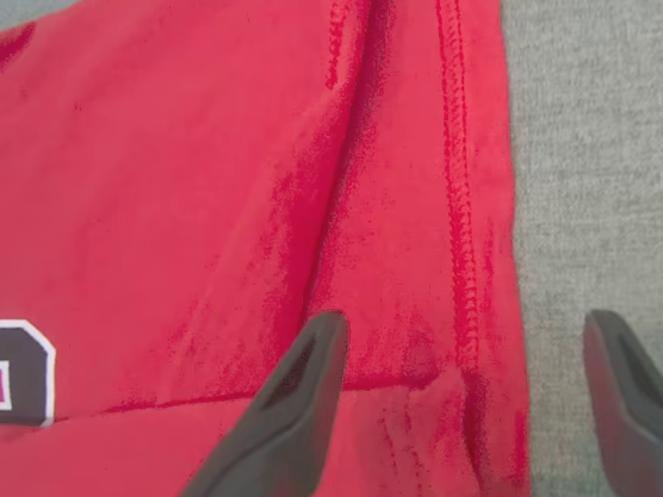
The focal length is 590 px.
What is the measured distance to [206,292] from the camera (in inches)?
6.38

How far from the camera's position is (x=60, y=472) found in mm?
172

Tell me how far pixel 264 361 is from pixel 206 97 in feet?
0.270

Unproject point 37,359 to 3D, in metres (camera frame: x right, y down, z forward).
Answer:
(-0.087, 0.034, 0.197)

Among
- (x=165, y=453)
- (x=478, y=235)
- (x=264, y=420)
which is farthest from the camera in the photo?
(x=165, y=453)

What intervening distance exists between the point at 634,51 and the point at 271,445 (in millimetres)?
116

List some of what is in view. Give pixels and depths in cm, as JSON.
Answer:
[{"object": "garment", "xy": [167, 155], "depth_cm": 18.7}]

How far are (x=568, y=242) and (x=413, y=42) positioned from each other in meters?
0.069

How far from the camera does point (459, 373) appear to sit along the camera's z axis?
0.125 metres

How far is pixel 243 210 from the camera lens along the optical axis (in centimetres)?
16.0

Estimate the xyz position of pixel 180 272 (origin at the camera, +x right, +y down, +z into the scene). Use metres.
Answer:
(-0.041, 0.007, 0.174)

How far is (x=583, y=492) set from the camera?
111 millimetres

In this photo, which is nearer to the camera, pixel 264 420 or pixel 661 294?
pixel 264 420

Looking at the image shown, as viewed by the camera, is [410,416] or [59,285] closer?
[410,416]

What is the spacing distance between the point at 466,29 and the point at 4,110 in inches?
6.64

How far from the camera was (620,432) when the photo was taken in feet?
0.258

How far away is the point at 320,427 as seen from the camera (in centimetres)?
8.8

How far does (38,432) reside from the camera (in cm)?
18.4
